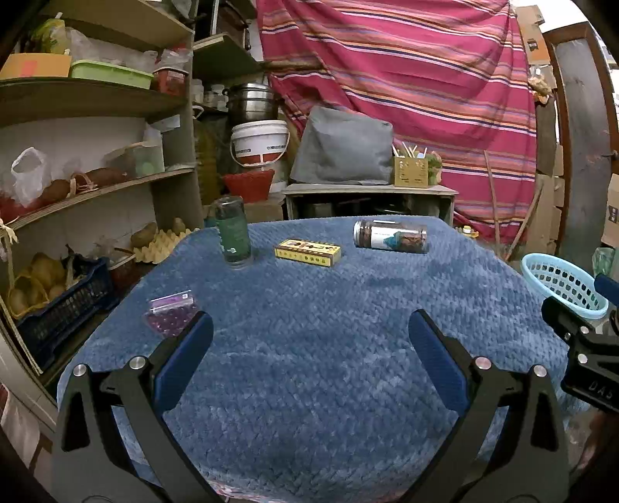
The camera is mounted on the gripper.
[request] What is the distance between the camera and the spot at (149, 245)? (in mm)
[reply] 772
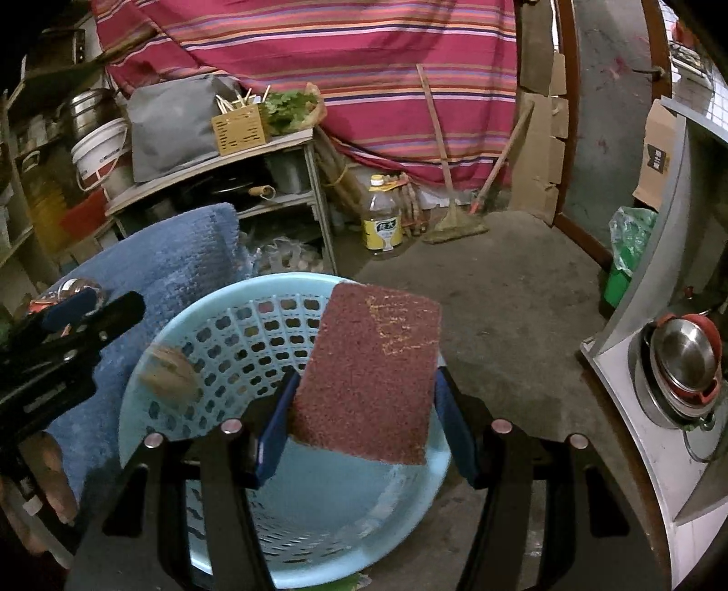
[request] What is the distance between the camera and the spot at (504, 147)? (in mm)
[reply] 1121
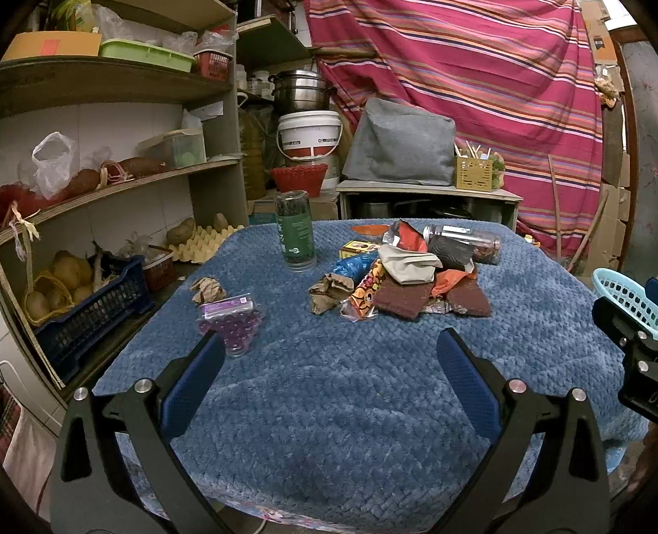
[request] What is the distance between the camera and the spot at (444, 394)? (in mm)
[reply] 191
